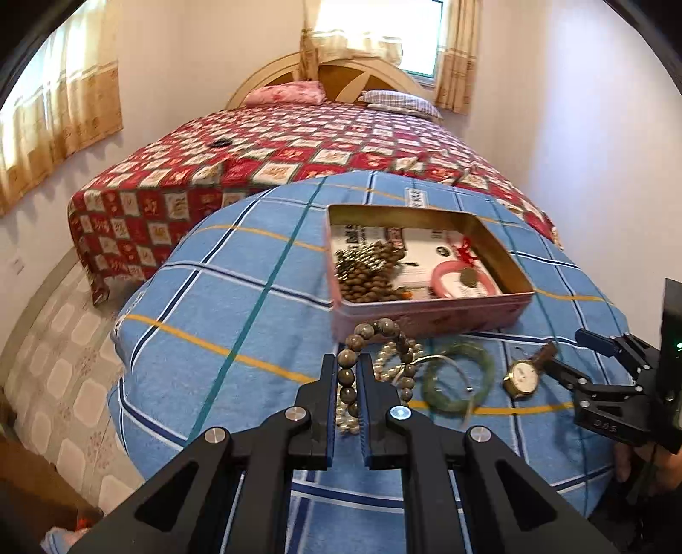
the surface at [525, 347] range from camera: 21.7 cm
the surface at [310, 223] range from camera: 32.5 cm
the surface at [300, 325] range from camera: 21.7 cm
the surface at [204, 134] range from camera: 85.4 cm
